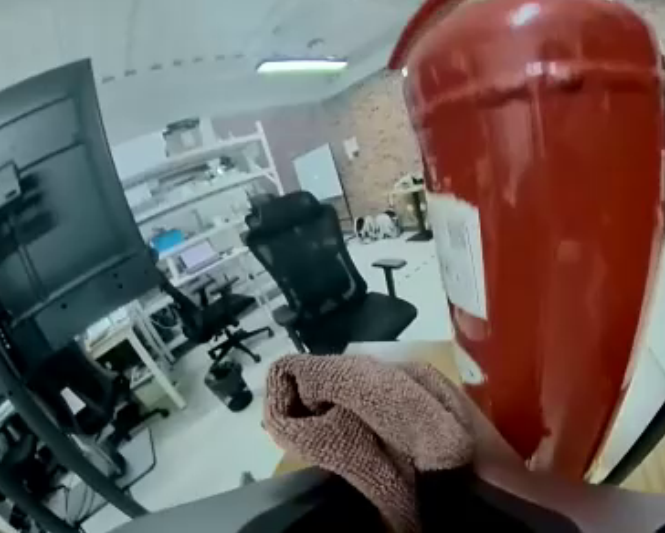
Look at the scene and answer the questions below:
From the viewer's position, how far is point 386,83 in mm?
3550

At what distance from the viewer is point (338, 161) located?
4.704m

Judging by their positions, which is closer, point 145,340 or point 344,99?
point 145,340

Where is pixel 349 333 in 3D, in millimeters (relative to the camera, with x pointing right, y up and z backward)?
(73, -303, -1241)

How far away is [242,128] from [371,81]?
1.934 metres

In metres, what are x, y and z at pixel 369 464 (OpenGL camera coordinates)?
(0.009, -0.060, -0.070)

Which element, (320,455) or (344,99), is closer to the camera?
(320,455)

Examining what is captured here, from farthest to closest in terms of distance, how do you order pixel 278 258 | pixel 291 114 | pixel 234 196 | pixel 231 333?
1. pixel 291 114
2. pixel 234 196
3. pixel 231 333
4. pixel 278 258

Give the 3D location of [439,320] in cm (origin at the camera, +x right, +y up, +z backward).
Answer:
(75.8, -38.0, -184.4)

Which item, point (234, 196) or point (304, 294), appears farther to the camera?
point (234, 196)

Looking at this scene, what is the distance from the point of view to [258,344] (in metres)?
2.382

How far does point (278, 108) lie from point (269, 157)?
1.470 metres

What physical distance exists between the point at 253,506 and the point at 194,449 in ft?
6.223

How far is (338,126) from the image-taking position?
4442mm

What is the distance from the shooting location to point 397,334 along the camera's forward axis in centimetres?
116.6

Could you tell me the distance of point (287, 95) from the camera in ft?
13.088

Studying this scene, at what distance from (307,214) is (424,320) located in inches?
43.88

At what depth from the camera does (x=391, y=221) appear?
418.9 cm

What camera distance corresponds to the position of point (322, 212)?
1.556m

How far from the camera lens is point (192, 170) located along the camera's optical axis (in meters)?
3.166

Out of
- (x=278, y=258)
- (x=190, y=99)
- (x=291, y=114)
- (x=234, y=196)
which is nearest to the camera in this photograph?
(x=278, y=258)

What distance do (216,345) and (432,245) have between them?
2643 mm

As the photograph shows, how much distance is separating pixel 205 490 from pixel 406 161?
13.514 feet
